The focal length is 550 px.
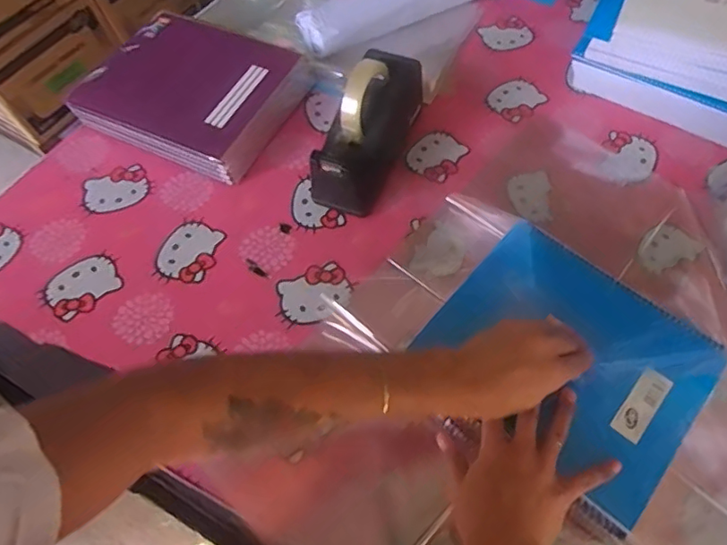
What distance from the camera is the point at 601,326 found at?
531 millimetres

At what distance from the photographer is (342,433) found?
673 millimetres

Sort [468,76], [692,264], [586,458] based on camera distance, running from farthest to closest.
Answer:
[468,76] > [692,264] > [586,458]

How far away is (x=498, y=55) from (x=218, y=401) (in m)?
0.672

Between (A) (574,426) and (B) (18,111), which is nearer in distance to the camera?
(A) (574,426)

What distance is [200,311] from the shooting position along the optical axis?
67.2 cm

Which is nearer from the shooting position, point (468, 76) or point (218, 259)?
point (218, 259)

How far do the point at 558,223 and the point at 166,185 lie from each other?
519mm

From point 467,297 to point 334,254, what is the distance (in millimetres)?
194

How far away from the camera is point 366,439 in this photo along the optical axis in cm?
67.0

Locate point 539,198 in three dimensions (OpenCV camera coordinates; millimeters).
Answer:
(229, -97, 689)

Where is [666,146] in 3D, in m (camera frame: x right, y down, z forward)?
(0.413, -0.172, 0.700)

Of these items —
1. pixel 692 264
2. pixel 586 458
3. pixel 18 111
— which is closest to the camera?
pixel 586 458

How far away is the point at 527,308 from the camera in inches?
21.43

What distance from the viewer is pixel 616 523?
0.456 metres

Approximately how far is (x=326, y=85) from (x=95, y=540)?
122.2 centimetres

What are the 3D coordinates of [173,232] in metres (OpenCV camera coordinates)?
(-0.235, -0.053, 0.729)

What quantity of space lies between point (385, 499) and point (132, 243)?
1.434 feet

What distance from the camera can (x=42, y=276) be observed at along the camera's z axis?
72.5cm

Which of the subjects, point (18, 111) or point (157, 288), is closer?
point (157, 288)

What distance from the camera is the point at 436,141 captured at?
0.747m

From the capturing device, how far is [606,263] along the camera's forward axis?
2.088 feet

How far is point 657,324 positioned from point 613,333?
0.046m
